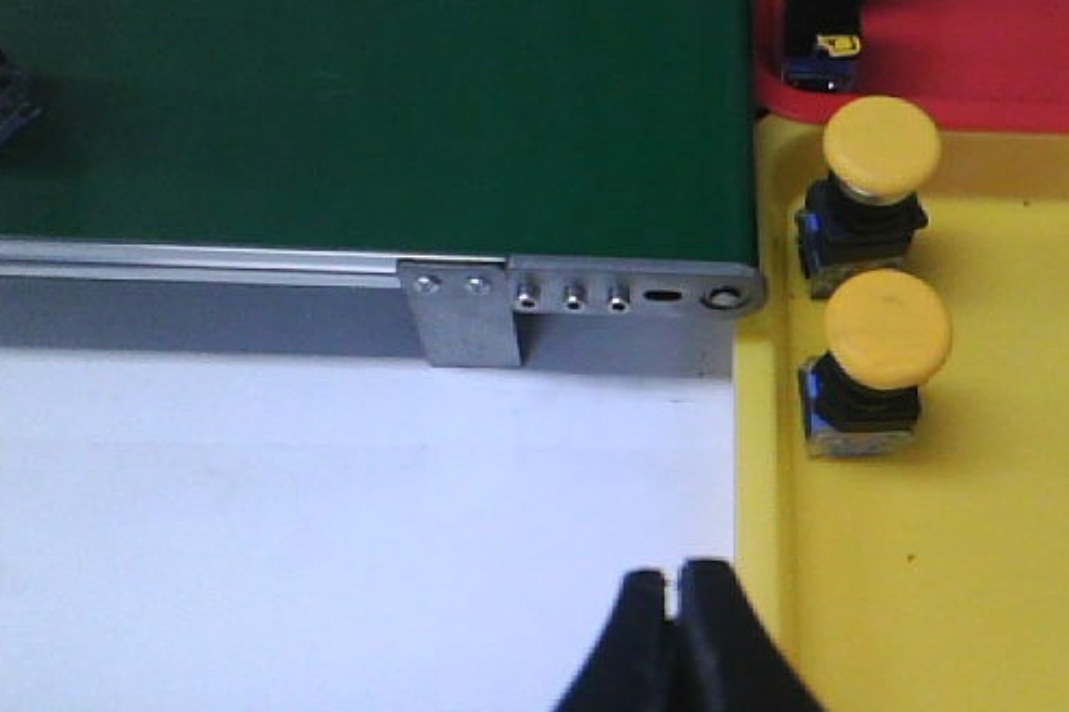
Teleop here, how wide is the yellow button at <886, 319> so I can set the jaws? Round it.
roughly 4 cm
